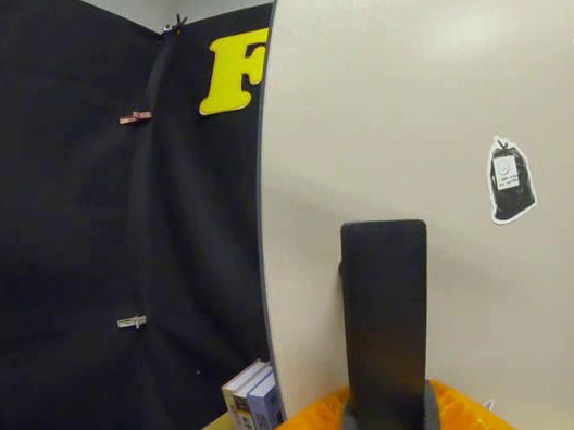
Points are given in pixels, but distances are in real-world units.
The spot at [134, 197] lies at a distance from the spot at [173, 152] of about 19.6 cm.
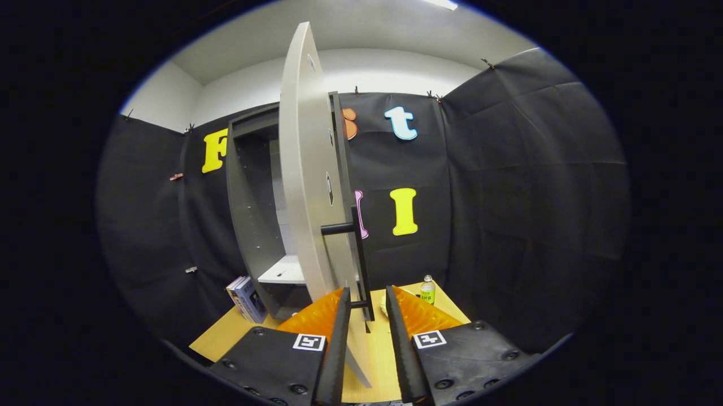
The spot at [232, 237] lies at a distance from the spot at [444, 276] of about 135.5 cm.
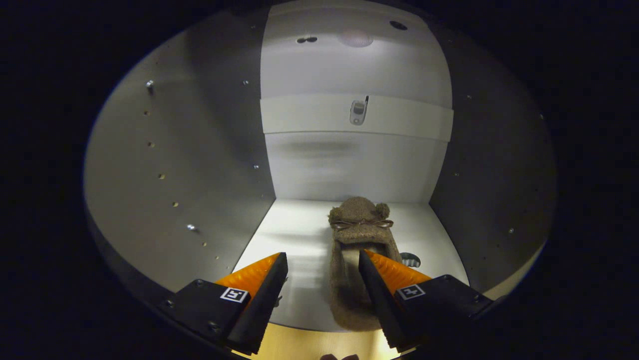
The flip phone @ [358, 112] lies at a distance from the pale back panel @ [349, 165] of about 11.3 cm.
